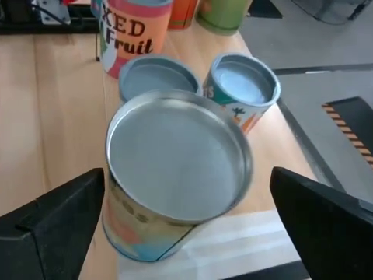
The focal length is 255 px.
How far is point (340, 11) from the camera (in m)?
2.995
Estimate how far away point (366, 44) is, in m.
2.678
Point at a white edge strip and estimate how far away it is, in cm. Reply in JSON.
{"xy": [234, 240], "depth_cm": 19.4}
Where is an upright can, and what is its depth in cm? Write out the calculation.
Pixel: (175, 171)
Opposite edges: (109, 173), (250, 179)
Span in pixels = sqrt((250 - 109)^2 + (179 - 173)^2) = 141 px
Actual span ≈ 6.0 cm
Depth = focal length * actual span / span in pixels = 255 * 6.0 / 141 = 10.9 cm
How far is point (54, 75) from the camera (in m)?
0.434
